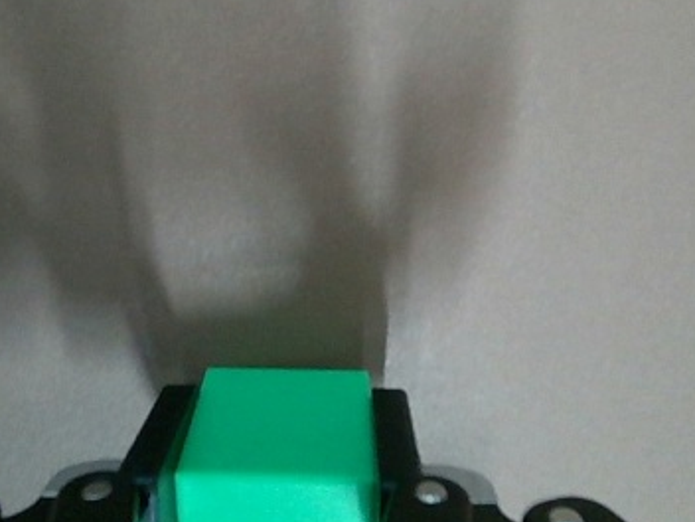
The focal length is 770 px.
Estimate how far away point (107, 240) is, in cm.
15.2
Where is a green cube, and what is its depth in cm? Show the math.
Location: (277, 497)
Edges: (174, 499), (378, 499)
Size in pixels = 378 - 174 = 204 px
True size ~ 3.3 cm
Distance = focal length * true size / size in pixels = 770 * 3.3 / 204 = 12.5 cm
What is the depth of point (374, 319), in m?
0.163
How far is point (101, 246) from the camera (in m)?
0.152
